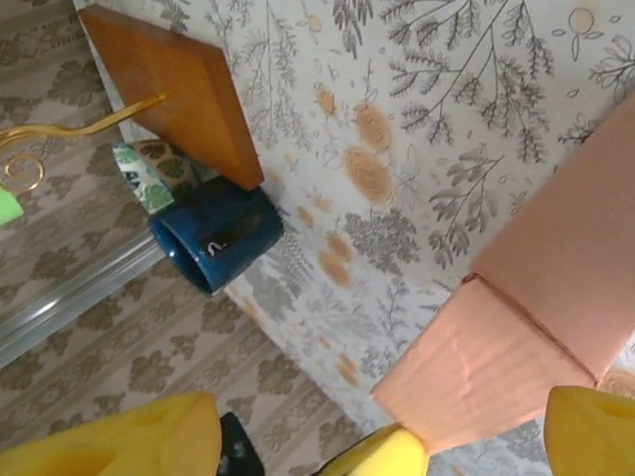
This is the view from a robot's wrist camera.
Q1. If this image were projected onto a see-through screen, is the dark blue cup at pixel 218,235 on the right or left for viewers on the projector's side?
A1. left

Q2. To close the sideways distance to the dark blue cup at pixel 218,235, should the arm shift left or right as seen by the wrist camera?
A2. left

